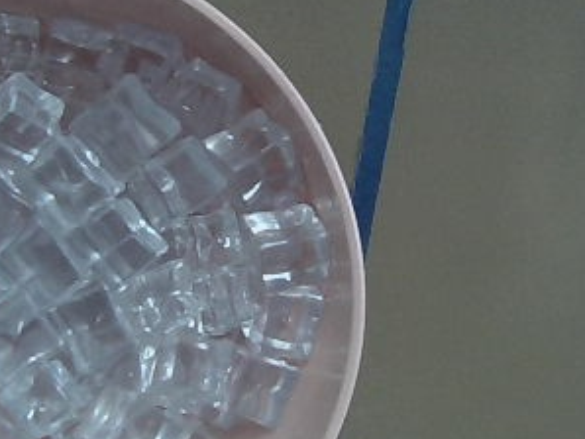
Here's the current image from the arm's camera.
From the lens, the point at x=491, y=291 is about 13.7 inches away.
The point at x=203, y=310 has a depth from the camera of 11.9 inches.
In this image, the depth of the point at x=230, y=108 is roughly 11.7 inches.
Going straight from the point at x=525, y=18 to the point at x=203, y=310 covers 6.4 inches.
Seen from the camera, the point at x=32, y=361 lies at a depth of 11.9 inches.
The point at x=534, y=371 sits 13.7 inches from the camera.
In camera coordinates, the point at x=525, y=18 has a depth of 13.4 inches.
